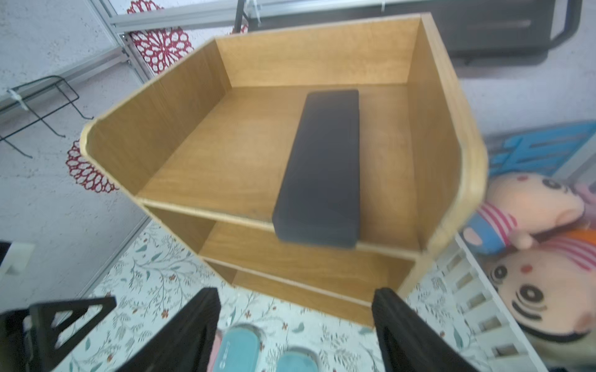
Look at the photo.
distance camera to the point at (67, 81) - 49.4 cm
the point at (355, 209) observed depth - 15.7 cm
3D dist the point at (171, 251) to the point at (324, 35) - 61.1 cm
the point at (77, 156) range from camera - 55.2 cm
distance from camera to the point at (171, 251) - 58.4 cm
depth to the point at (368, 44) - 28.3 cm
